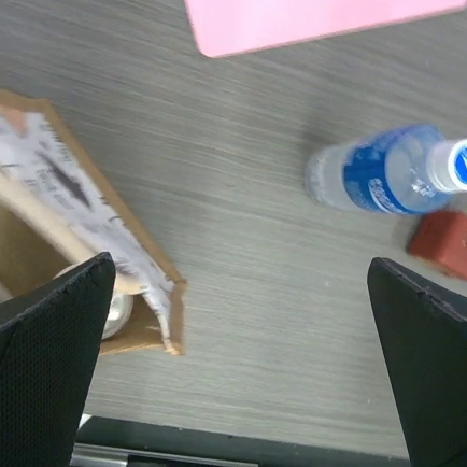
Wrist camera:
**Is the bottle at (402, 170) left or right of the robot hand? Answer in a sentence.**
The lateral correction needed for the bottle at (402, 170) is to the right.

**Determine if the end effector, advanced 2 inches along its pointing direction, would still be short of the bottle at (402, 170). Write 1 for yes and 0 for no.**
1

